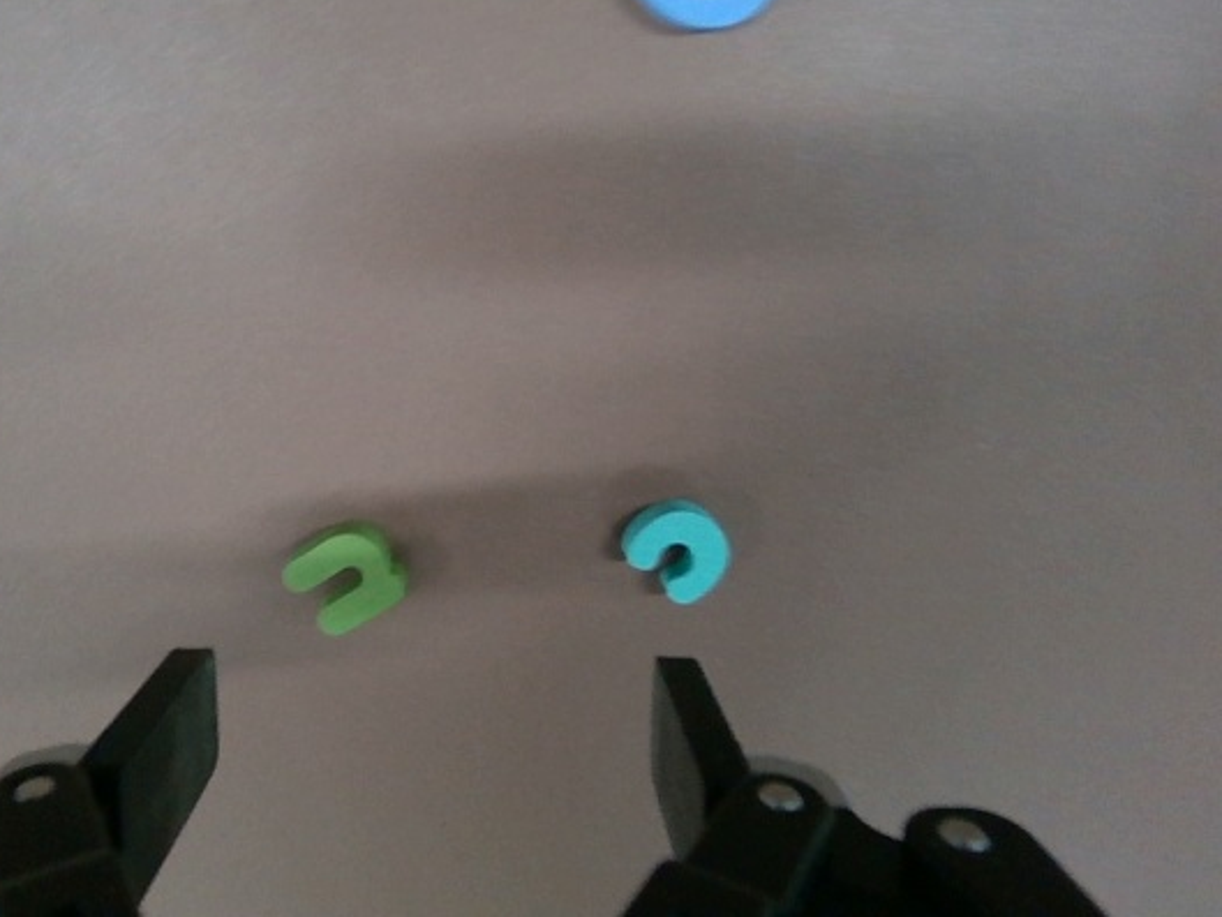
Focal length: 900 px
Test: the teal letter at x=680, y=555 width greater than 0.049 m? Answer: Nope
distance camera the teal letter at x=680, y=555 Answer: Depth: 9 in.
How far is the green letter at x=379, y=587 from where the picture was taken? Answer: 9 in.
